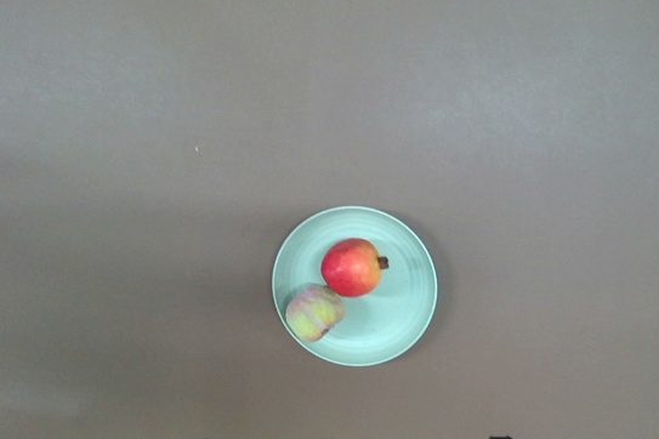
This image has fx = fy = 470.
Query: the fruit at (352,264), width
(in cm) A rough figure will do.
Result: 7 centimetres
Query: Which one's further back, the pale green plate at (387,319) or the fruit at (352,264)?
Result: the pale green plate
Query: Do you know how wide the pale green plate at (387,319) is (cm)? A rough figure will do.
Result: 22 centimetres
